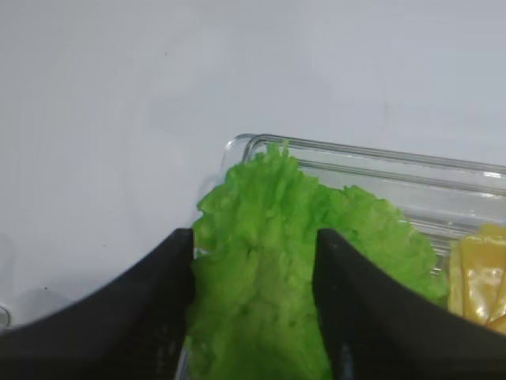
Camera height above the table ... 22.8 cm
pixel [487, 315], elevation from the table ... 3.6 cm
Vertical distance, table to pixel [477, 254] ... 3.3 cm
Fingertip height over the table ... 10.7 cm
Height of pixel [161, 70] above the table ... 0.0 cm
